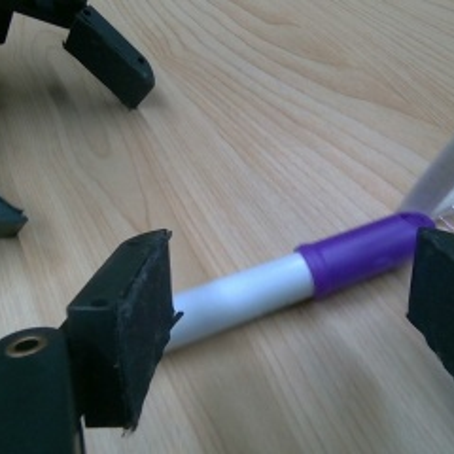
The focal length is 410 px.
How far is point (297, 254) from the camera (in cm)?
12.5
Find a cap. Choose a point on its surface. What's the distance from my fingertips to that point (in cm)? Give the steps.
Where the fingertips would meet: pixel (289, 251), depth ≈ 11.2 cm
Cap: pixel (362, 252), depth ≈ 12.4 cm
Ahead = object depth − fingertip depth = 12.4 − 11.2 = 1.2 cm
Right of the fingertips ≈ 2.3 cm
Down from the fingertips ≈ 0.1 cm
Total distance = √(ahead² + right² + down²) = √(1.2² + 2.3² + 0.1²) = 2.6 cm
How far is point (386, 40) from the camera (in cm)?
22.7
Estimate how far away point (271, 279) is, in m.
0.120
